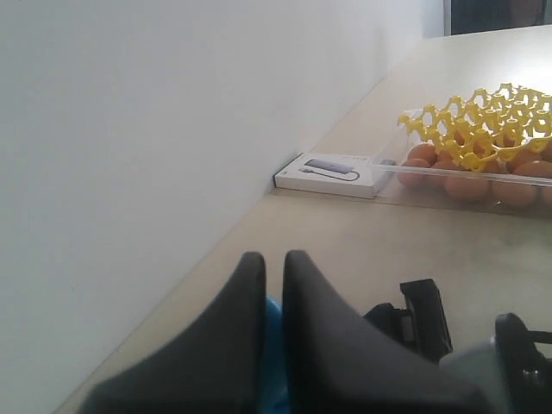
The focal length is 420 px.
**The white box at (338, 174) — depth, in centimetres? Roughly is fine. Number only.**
65

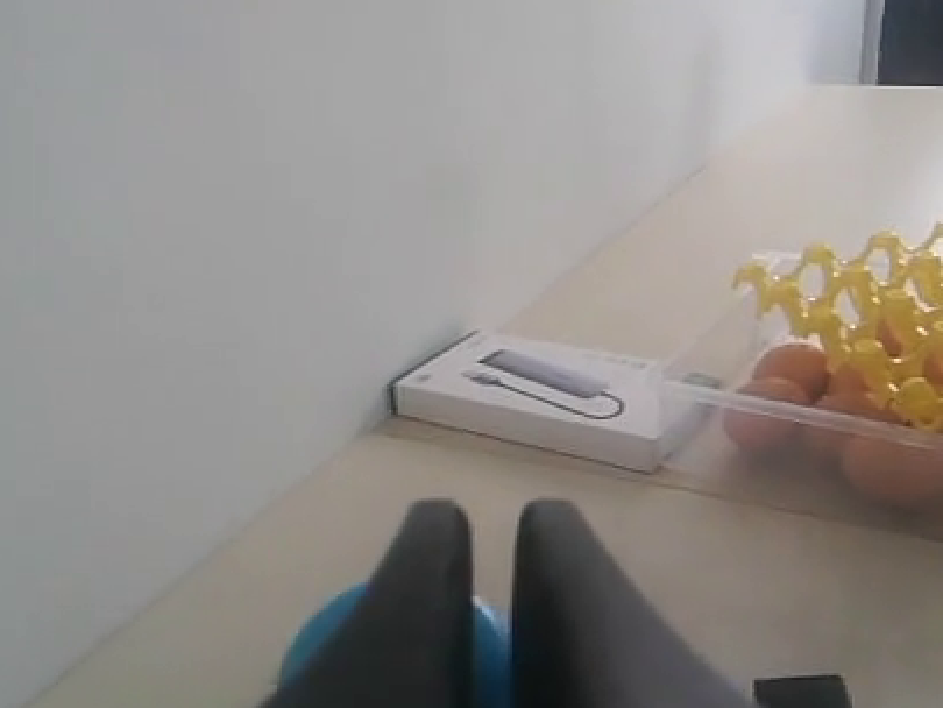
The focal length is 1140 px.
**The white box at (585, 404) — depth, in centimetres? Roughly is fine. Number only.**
63

